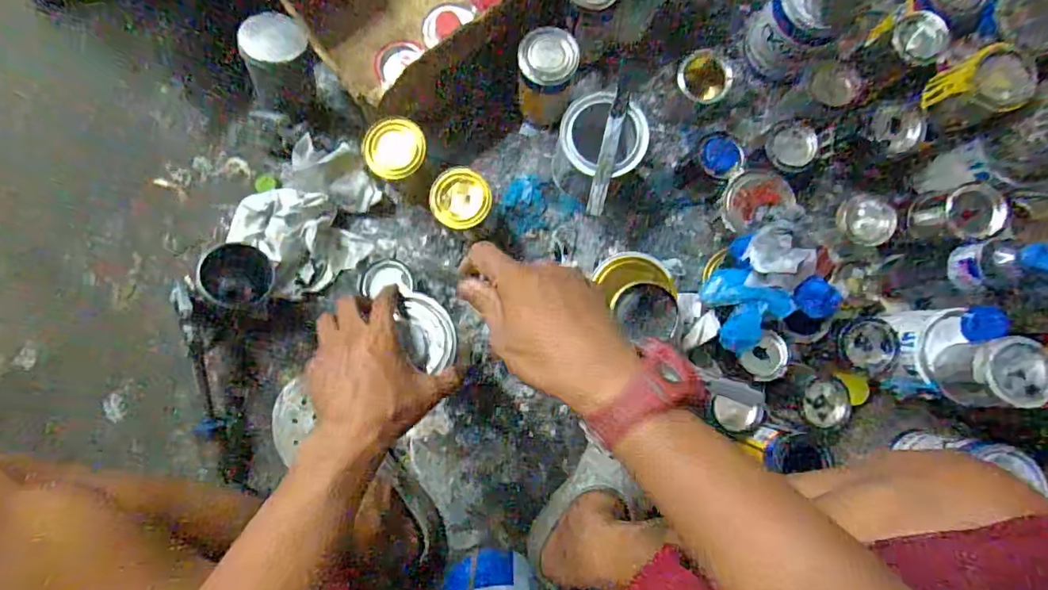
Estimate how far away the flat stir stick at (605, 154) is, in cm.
63.8
